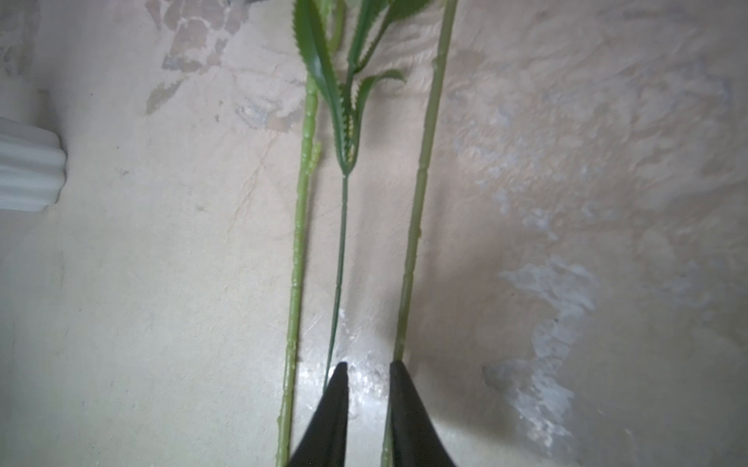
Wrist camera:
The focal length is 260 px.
The stem at column 440, row 64 left of the gripper?
Answer: no
From the fingertips, how far forward (along the gripper axis) is the stem at column 440, row 64 in mm?
Answer: roughly 74 mm
on the wrist cam picture how far up or down is the stem at column 440, row 64 from where the fingers aim
Use mm.
Answer: up by 98 mm
